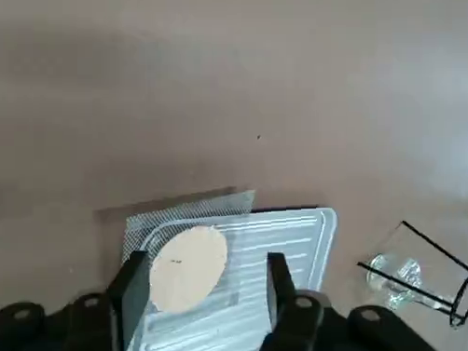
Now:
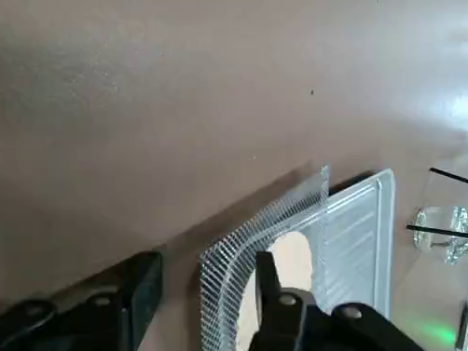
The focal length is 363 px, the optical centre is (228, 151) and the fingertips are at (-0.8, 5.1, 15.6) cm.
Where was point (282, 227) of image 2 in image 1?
[199, 222]
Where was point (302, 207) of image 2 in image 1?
[223, 214]
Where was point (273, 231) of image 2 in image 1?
[191, 223]
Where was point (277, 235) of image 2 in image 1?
[193, 225]
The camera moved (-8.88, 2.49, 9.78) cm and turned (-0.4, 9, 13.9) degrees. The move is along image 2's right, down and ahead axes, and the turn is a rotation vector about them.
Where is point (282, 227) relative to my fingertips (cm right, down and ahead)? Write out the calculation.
Same point in image 1: (199, 222)
Lens distortion: small
With the camera's turn undone = (199, 222) rotated by (0.4, -9, -13.9) degrees = (159, 233)
Shift in x = 159 - 282 = -123 px
Pixels from centre = 159 - 228 = -69 px
Depth = (focal length · move right - pixels from centre · move ahead) / shift = (363 · (-8.88) - (-69) · 9.78) / (-123) = (-3223.44 - (-674.82)) / (-123) = -2548.62 / (-123) = 20.7 cm
Right of the camera = (x - centre x) · depth / focal length = (282 - 228) · 20.7 / 363 = 3.1 cm
Down from the camera = (y - centre y) · depth / focal length = (227 - 151) · 20.7 / 363 = 4.3 cm
From the fingertips = (right, down, depth) - fingertips = (3.1, 4.3, 20.7) - (-0.8, 5.1, 15.6) = (3.9, -0.8, 5.1) cm
Would the fingertips close on that exact spot? no
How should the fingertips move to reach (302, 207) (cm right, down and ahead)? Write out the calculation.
Same point in image 1: (223, 214)
Lens distortion: small
With the camera's turn undone = (223, 214) rotated by (0.4, -9, -13.9) degrees = (181, 218)
Shift in x = 181 - 302 = -121 px
Pixels from centre = 181 - 228 = -47 px
Depth = (focal length · move right - pixels from centre · move ahead) / shift = (363 · (-8.88) - (-47) · 9.78) / (-121) = (-3223.44 - (-459.66)) / (-121) = -2763.78 / (-121) = 22.8 cm
Right of the camera = (x - centre x) · depth / focal length = (302 - 228) · 22.8 / 363 = 4.6 cm
Down from the camera = (y - centre y) · depth / focal length = (207 - 151) · 22.8 / 363 = 3.5 cm
From the fingertips = (right, down, depth) - fingertips = (4.6, 3.5, 22.8) - (-0.8, 5.1, 15.6) = (5.4, -1.6, 7.2) cm
Would the fingertips close on that exact spot? no
